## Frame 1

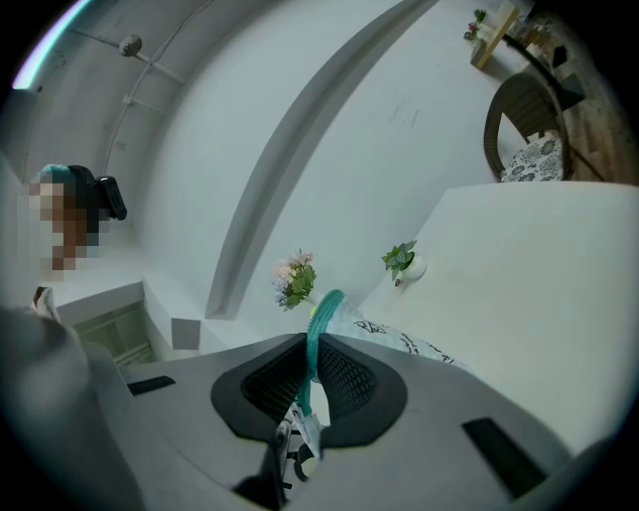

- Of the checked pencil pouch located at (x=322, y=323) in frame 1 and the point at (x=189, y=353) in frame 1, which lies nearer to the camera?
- The checked pencil pouch located at (x=322, y=323) in frame 1.
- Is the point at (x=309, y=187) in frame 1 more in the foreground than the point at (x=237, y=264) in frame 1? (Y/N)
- Y.
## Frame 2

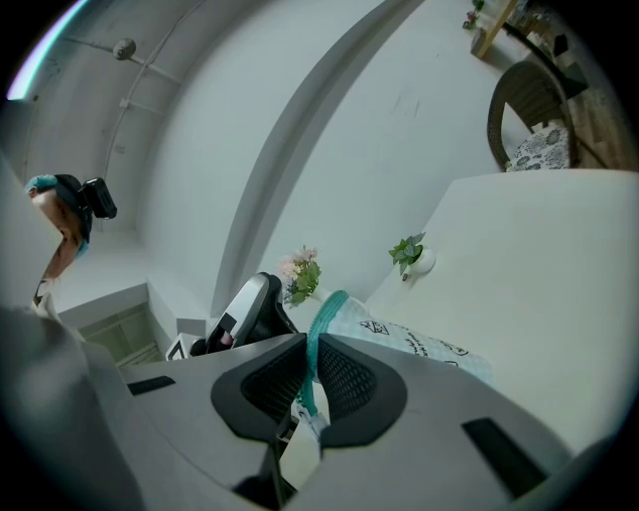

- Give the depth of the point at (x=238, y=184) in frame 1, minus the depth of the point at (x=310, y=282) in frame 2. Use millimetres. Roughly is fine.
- 154 mm.
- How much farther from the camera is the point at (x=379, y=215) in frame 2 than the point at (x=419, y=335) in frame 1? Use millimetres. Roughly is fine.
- 439 mm.
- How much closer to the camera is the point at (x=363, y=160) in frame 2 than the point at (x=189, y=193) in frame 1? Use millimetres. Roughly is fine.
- 95 mm.
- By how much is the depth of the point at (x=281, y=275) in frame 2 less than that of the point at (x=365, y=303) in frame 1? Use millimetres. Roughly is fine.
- 104 mm.
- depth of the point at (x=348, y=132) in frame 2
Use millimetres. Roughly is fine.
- ~610 mm.
